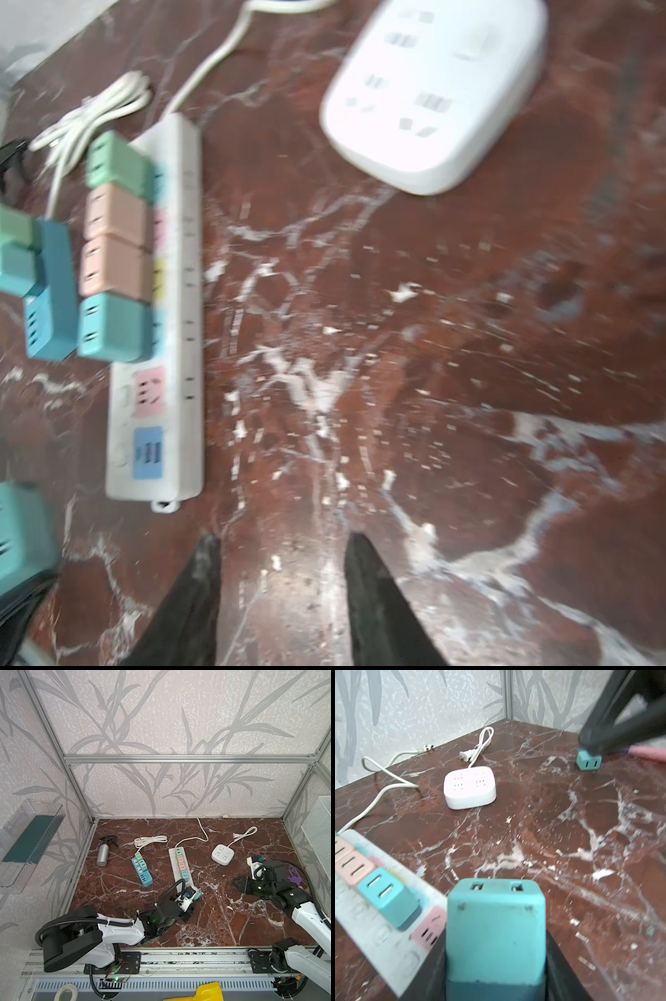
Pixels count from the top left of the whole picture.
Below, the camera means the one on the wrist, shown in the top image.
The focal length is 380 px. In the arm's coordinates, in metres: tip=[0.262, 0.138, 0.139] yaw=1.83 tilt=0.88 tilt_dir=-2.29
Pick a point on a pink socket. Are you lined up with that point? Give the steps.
Pink socket: at (149, 392)
Spot straight below the gripper: (413, 485)
Error right in the picture: about -0.184 m
Error up in the picture: about 0.054 m
Picture right, in the arm's axes = (cos(yaw), sin(yaw)) = (cos(1.83), sin(1.83)) = (-0.256, 0.967)
Picture up, in the arm's axes = (-sin(yaw), cos(yaw)) = (-0.967, -0.256)
Move = error right * picture right + error up * picture up = -0.184 * (-0.256, 0.967) + 0.054 * (-0.967, -0.256) = (-0.005, -0.192) m
Goal = tip + move = (0.262, 0.138) + (-0.005, -0.192) = (0.257, -0.054) m
Distance to move = sqrt((-0.005)^2 + (-0.192)^2) = 0.192 m
Lined up (within 0.02 m)? 0.192 >= 0.02, so no
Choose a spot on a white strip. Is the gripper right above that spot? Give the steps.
White strip: at (189, 323)
Spot straight below the gripper: (413, 485)
Error right in the picture: about -0.159 m
Error up in the picture: about 0.104 m
Picture right, in the arm's axes = (cos(yaw), sin(yaw)) = (cos(1.83), sin(1.83)) = (-0.256, 0.967)
Picture up, in the arm's axes = (-sin(yaw), cos(yaw)) = (-0.967, -0.256)
Move = error right * picture right + error up * picture up = -0.159 * (-0.256, 0.967) + 0.104 * (-0.967, -0.256) = (-0.060, -0.180) m
Goal = tip + move = (0.262, 0.138) + (-0.060, -0.180) = (0.202, -0.042) m
Distance to move = sqrt((-0.060)^2 + (-0.180)^2) = 0.190 m
Lined up (within 0.02 m)? 0.190 >= 0.02, so no
